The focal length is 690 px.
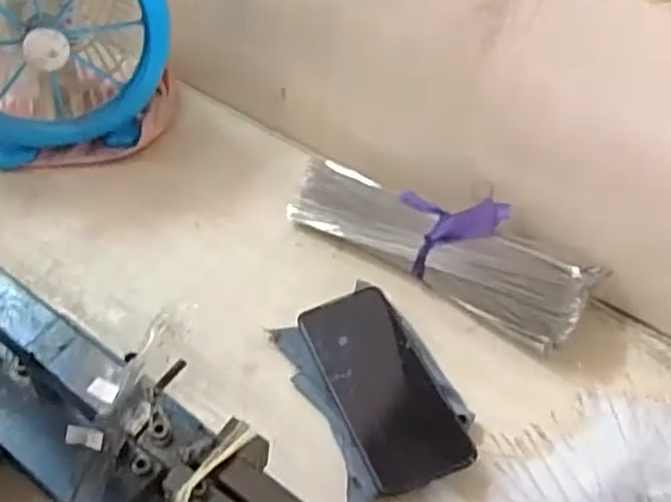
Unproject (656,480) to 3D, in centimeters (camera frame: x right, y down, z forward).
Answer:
(20.1, 14.6, 47.8)

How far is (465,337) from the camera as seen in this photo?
0.607 metres

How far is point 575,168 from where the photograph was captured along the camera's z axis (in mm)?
578

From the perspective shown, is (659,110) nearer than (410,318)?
Yes

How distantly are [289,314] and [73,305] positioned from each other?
0.189 m

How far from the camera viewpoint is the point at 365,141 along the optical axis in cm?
67.7

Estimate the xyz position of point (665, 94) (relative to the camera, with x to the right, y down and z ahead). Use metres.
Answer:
(0.219, -0.106, 0.503)

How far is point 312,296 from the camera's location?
0.612 metres

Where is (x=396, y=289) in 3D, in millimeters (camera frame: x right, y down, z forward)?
(51, 34, 626)

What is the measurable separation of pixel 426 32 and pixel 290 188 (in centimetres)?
19.8

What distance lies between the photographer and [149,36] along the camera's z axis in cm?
62.5

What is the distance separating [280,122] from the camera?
716 mm

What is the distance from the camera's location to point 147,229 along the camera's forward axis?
64.2 centimetres

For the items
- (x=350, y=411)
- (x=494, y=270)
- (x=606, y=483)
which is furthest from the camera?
(x=494, y=270)

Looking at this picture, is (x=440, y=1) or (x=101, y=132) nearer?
(x=440, y=1)

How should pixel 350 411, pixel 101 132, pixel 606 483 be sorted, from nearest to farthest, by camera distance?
pixel 606 483 < pixel 350 411 < pixel 101 132

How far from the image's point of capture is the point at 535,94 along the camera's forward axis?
55.6 centimetres

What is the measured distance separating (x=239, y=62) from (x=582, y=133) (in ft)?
1.104

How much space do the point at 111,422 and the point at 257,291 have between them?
0.269 meters

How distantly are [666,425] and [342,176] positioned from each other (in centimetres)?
31.3

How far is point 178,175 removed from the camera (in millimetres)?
684

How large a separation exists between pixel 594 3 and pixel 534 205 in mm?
184

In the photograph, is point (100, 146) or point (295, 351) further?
point (100, 146)
